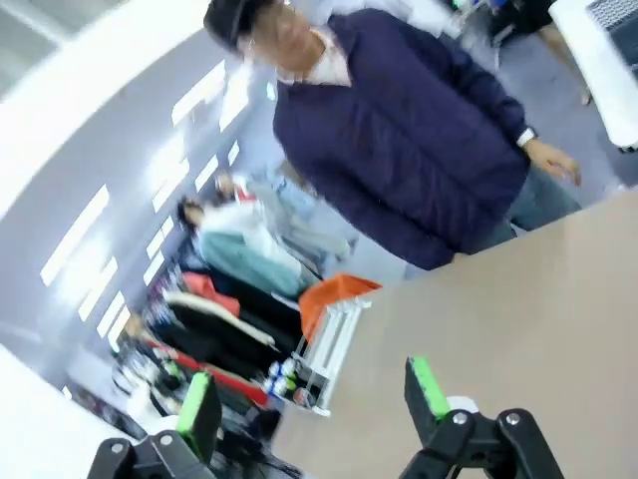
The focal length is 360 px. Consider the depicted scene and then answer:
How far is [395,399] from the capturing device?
28.61 inches

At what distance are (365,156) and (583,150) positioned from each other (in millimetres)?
1503

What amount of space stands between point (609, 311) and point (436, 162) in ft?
1.41

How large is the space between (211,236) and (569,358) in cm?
173.4

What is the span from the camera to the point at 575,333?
0.45m

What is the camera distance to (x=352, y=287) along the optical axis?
4.404 ft

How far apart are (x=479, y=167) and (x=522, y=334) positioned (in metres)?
0.34

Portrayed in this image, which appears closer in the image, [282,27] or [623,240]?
[623,240]

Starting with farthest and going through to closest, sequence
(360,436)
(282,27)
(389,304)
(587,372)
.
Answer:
(389,304) > (360,436) > (282,27) > (587,372)

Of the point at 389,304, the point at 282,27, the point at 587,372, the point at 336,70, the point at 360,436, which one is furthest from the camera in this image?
the point at 389,304

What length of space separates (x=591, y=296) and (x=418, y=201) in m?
0.39

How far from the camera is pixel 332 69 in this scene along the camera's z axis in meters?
0.64

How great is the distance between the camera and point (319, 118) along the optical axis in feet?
2.24

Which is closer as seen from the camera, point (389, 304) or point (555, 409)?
point (555, 409)

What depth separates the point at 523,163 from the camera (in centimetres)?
69.0

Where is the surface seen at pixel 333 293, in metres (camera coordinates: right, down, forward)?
(0.052, 0.179, 1.358)

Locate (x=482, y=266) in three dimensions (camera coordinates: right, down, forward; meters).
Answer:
(0.351, 0.044, 0.723)

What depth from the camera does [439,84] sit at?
0.64 metres

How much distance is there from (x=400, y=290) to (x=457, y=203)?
32.6 centimetres

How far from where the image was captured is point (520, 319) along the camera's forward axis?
0.56 meters

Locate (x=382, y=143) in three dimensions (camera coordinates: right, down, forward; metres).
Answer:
(0.120, -0.198, 0.667)

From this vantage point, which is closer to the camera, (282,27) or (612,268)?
(612,268)

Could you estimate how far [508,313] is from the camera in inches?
23.46
